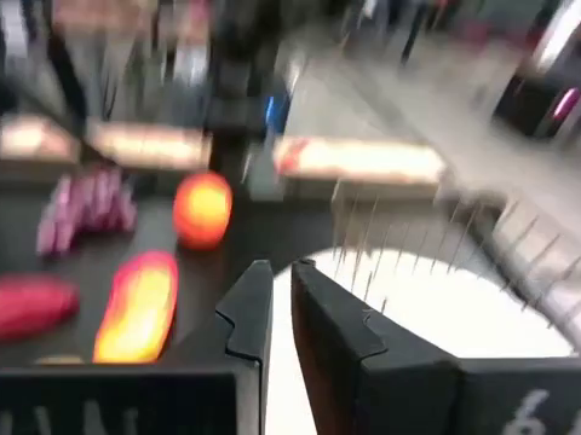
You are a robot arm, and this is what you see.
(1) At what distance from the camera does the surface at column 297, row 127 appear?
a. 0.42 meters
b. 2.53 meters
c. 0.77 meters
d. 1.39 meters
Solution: b
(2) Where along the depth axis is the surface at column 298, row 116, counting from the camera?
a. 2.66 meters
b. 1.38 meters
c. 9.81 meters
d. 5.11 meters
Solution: a
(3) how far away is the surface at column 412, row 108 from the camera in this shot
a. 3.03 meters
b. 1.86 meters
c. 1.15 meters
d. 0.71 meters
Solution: a
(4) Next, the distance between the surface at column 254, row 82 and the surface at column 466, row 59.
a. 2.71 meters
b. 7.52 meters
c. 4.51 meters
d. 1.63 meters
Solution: c
